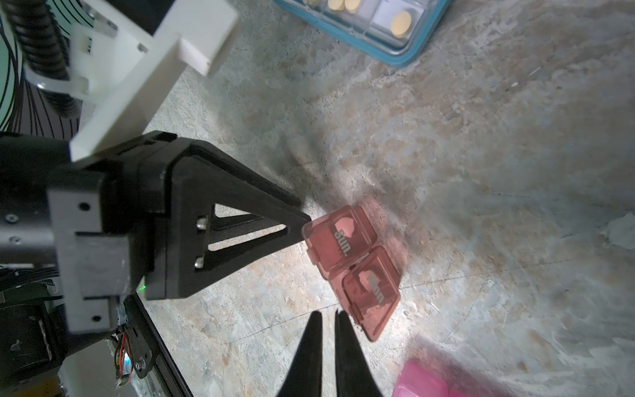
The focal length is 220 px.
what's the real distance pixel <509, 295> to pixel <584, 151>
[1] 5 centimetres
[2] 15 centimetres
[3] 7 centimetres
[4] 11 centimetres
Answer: [3]
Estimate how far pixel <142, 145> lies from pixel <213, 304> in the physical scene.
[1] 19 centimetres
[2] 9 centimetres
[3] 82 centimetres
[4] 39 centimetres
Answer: [1]
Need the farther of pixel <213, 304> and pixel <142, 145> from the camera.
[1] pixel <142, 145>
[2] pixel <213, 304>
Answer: [2]
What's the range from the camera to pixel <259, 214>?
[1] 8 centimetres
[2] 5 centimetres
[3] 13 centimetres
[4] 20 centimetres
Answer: [3]
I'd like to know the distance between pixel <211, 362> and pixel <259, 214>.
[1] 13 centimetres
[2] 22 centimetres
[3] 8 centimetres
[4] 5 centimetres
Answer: [2]
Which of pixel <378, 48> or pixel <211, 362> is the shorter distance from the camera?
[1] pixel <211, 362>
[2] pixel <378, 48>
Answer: [2]
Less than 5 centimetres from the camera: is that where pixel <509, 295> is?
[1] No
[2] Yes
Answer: [1]
